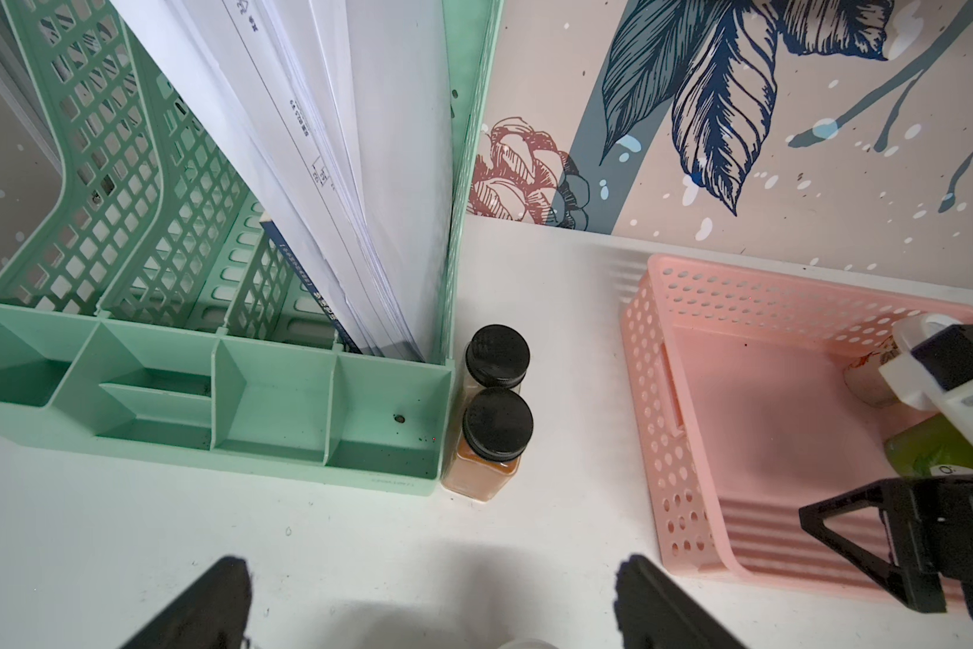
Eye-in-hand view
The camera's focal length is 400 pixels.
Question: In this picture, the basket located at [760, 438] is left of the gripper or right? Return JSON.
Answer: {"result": "right"}

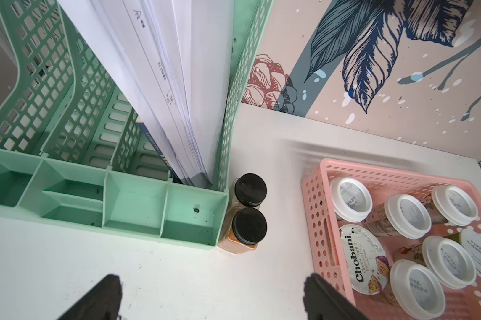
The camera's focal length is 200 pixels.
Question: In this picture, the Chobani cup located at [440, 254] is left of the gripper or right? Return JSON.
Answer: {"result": "right"}

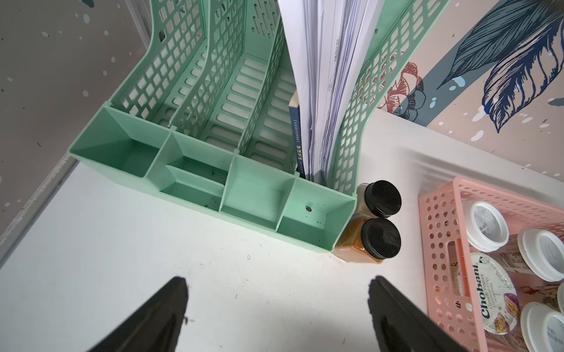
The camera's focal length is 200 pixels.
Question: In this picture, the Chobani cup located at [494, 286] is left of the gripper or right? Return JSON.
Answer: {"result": "right"}

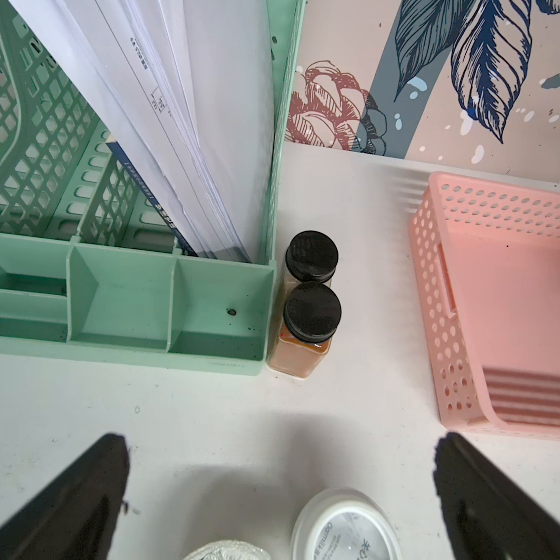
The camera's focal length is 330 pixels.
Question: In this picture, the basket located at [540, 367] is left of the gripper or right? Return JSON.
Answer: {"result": "right"}

